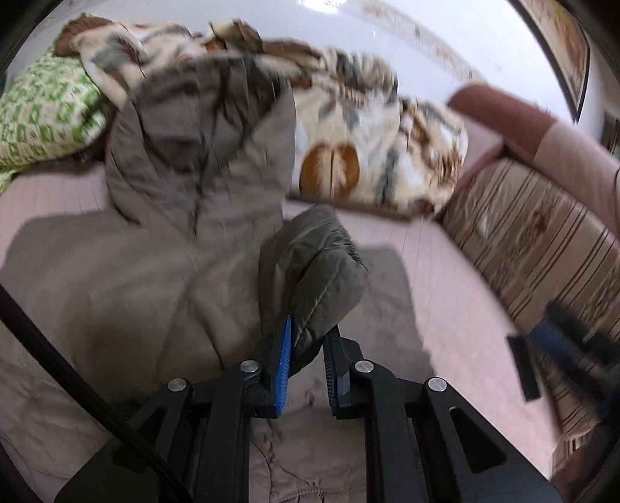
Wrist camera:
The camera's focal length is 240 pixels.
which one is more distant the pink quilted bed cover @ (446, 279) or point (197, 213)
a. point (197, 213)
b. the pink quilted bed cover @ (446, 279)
b. the pink quilted bed cover @ (446, 279)

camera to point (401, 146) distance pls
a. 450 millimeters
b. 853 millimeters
a. 450 millimeters

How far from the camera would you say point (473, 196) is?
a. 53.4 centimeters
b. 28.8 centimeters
a. 53.4 centimeters

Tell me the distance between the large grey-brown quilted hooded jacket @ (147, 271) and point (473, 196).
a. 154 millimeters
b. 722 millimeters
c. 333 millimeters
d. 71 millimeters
b. 722 millimeters

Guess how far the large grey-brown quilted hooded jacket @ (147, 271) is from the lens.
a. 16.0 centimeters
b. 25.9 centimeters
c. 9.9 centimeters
a. 16.0 centimeters

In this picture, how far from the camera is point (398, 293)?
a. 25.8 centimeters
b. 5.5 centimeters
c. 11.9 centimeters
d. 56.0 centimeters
a. 25.8 centimeters

